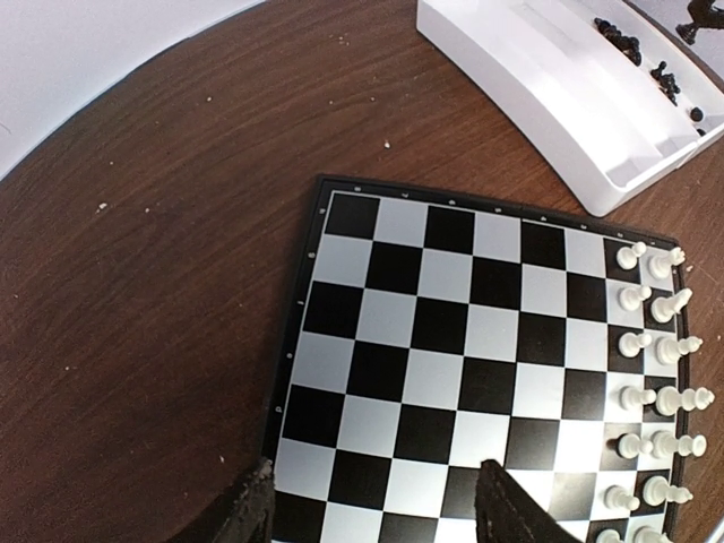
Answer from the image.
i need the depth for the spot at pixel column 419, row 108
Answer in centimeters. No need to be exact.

Roughly 29 centimeters.

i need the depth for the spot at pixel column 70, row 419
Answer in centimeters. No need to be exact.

Roughly 22 centimeters.

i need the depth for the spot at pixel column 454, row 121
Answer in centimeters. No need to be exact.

Roughly 29 centimeters.

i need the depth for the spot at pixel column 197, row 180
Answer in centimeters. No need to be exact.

Roughly 28 centimeters.

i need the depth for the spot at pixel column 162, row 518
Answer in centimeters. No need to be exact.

Roughly 20 centimeters.

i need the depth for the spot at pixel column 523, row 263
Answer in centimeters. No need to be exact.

Roughly 23 centimeters.

